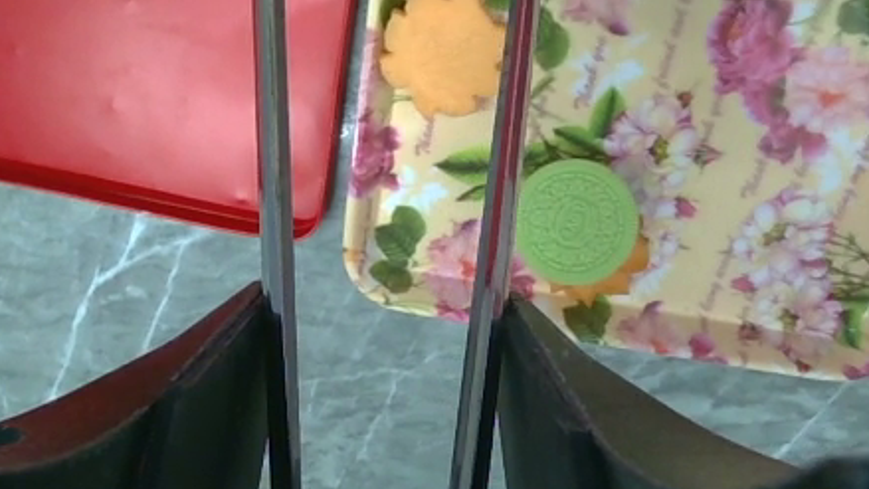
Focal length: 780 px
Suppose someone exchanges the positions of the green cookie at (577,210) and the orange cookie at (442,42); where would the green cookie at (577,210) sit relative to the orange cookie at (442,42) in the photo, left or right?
left

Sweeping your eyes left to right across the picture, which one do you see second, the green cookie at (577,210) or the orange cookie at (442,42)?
the green cookie

